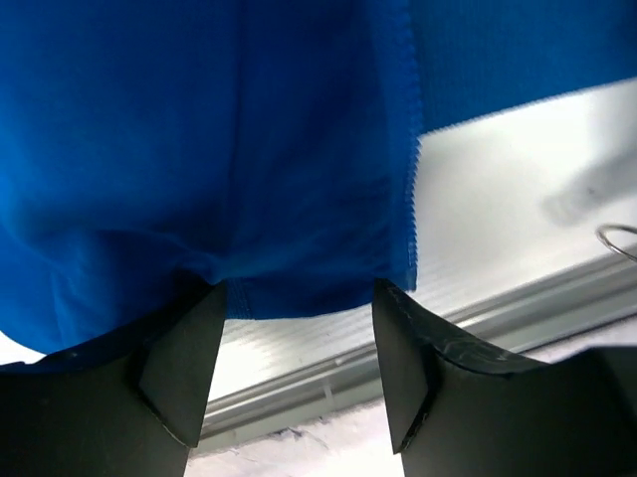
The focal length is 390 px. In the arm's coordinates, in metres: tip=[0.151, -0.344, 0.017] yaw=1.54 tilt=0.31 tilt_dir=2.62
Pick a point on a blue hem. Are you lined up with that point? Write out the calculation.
Blue hem: at (299, 199)
Spot straight below the gripper: (297, 286)
Offset right in the picture ≈ 0.001 m
Offset up in the picture ≈ 0.043 m
Picture right, in the arm's axes = (cos(yaw), sin(yaw)) = (cos(1.54), sin(1.54)) = (0.031, 1.000)
Picture up, in the arm's axes = (-sin(yaw), cos(yaw)) = (-1.000, 0.031)
Move = offset right × picture right + offset up × picture up = 0.001 × (0.031, 1.000) + 0.043 × (-1.000, 0.031) = (-0.043, 0.002) m
Target = tip + move = (0.151, -0.344) + (-0.043, 0.002) = (0.108, -0.342) m
Length of the move = √((-0.043)² + 0.002²) = 0.043 m
Lined up (within 0.02 m)? 0.043 ≥ 0.02, so no
